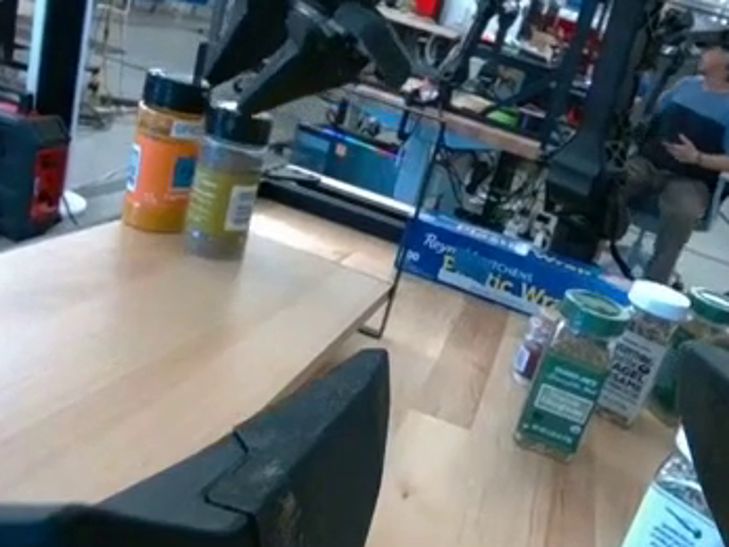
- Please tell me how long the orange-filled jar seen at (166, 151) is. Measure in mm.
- I'd put the orange-filled jar seen at (166, 151) at 111 millimetres.
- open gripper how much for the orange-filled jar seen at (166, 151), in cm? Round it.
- Approximately 4 centimetres.
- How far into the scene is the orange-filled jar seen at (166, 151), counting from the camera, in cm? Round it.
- That's 47 centimetres.
